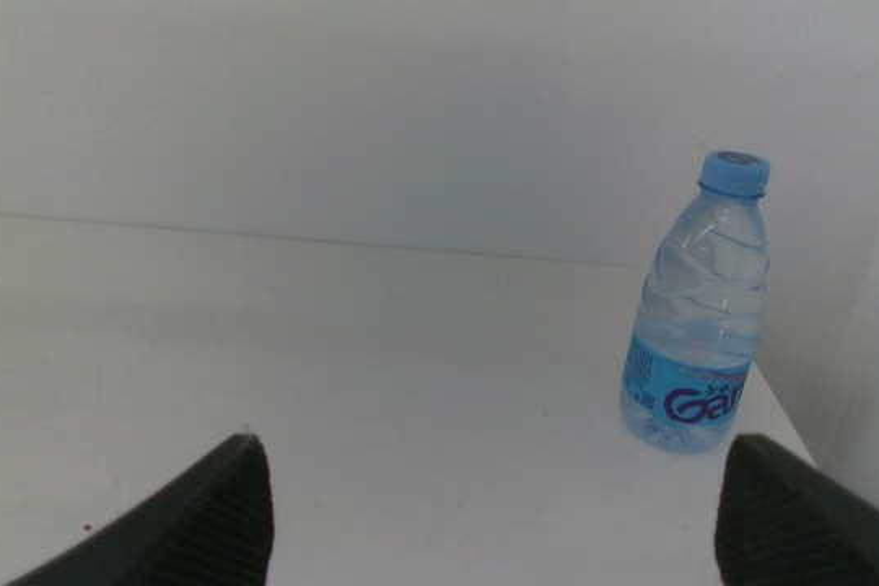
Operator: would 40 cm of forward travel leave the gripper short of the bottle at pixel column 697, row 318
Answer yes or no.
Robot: no
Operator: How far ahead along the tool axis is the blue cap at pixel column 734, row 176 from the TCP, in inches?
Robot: Close to 9.5 in.
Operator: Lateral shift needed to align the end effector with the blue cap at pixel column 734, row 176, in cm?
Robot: It comes to 12.2 cm to the right.
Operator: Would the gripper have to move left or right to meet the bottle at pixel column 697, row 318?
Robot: Pretty sure it's right.
